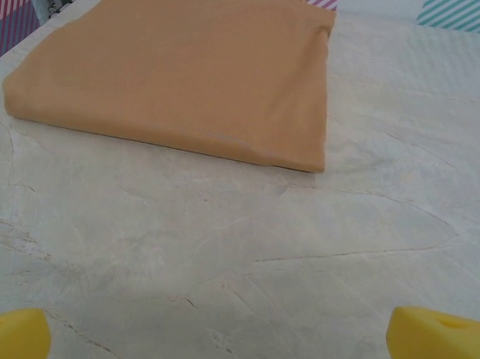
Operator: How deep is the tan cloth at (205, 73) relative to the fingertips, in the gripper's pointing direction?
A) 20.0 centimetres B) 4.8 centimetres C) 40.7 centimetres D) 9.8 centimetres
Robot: A) 20.0 centimetres
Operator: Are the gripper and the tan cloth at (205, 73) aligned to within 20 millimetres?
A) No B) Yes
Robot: A) No
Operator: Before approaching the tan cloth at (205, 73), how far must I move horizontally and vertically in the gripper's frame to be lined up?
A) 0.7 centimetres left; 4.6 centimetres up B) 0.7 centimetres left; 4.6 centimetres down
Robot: A) 0.7 centimetres left; 4.6 centimetres up
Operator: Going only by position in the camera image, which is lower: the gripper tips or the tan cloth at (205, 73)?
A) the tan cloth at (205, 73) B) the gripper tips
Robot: B) the gripper tips
